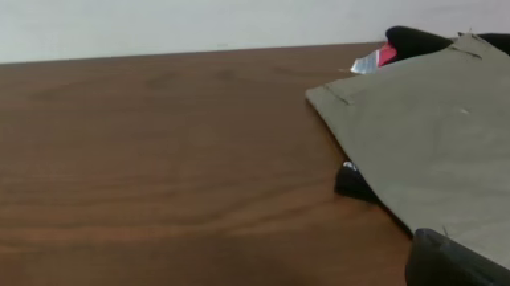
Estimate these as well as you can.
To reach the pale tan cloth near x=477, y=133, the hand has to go right.
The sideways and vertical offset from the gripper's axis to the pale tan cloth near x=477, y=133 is 9.9 inches right and 4.1 inches down.
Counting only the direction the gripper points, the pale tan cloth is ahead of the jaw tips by 10.4 inches.
